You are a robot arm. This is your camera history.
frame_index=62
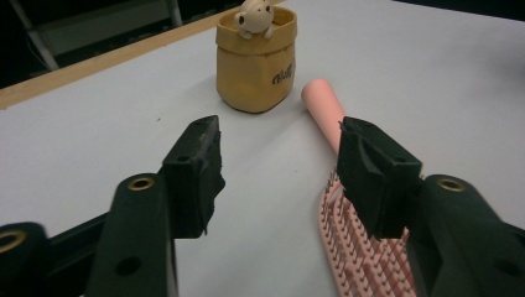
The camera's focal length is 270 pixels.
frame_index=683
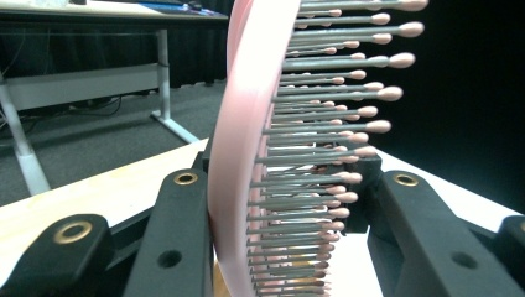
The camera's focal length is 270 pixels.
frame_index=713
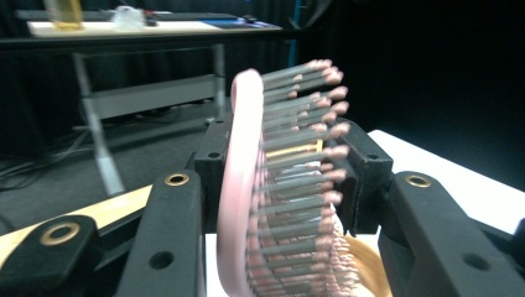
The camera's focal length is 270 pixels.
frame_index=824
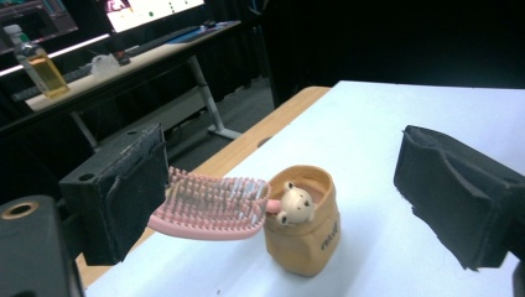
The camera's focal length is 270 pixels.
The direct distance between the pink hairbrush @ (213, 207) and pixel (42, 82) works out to one hundred ten centimetres.
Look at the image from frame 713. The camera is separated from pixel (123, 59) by one hundred sixty-three centimetres.
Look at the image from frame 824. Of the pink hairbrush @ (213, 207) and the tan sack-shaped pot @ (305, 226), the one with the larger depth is the tan sack-shaped pot.
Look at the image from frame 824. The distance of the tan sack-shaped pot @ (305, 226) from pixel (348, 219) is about ten centimetres.
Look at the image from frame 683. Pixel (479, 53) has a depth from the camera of seventy-two centimetres.
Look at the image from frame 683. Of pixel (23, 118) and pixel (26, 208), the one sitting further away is pixel (23, 118).
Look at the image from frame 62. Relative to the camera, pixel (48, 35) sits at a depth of one hundred thirty centimetres.
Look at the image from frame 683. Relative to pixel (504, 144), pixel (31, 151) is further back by fifty-three centimetres.
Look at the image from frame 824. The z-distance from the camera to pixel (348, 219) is thirty centimetres.
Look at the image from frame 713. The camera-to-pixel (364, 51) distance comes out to one hundred twenty-two centimetres.
